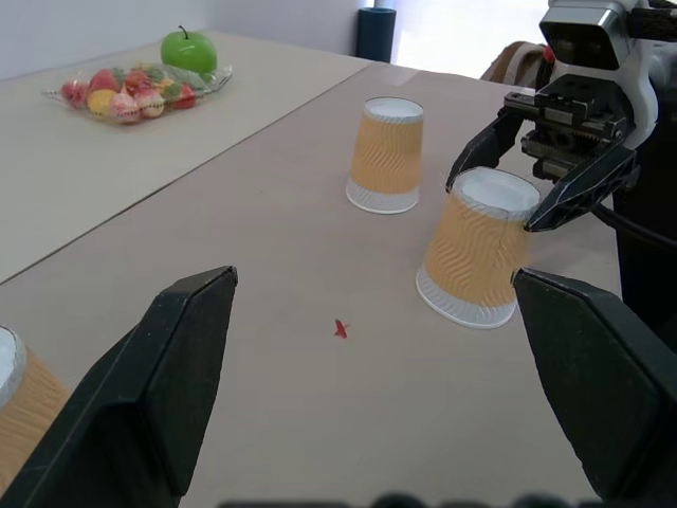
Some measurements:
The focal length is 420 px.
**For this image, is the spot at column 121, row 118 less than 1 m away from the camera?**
yes

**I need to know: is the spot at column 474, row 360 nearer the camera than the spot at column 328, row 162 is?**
yes

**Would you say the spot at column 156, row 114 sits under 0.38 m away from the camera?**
no

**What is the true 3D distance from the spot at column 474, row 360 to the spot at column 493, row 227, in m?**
0.08 m

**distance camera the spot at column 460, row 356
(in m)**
0.25 m

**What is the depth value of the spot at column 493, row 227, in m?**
0.24 m

